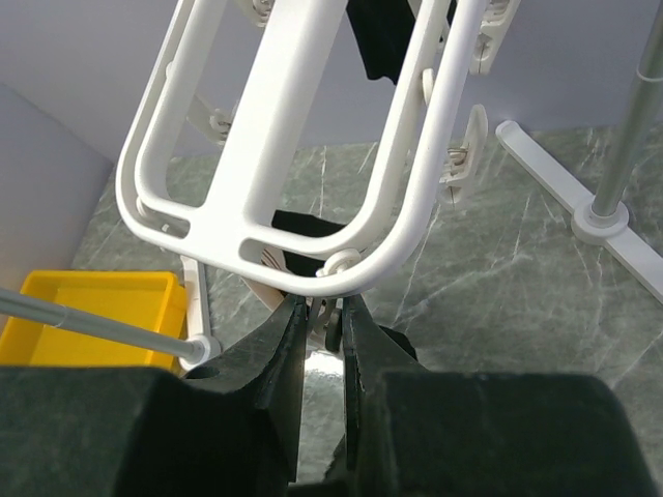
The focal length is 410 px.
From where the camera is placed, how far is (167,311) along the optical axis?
2.047ft

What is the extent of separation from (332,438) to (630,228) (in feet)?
1.48

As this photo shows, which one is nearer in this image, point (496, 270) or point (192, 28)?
point (192, 28)

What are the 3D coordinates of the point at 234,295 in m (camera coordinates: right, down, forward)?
(-0.170, 0.080, 0.661)

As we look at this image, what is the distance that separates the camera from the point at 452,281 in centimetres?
54.2

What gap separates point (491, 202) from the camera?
566 mm

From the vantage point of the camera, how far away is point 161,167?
0.560ft

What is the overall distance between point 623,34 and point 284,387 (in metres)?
0.54

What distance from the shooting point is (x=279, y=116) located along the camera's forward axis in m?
0.14

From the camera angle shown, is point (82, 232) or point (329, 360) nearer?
point (329, 360)

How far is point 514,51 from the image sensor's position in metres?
0.48

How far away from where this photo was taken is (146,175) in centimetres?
16.5

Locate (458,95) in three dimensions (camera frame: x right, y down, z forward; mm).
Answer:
(35, -44, 118)

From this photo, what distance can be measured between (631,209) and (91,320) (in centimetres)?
64.6

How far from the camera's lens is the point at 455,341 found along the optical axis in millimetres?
511

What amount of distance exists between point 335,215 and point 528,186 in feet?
0.93

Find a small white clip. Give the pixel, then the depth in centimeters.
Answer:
(340,262), 12.0 centimeters
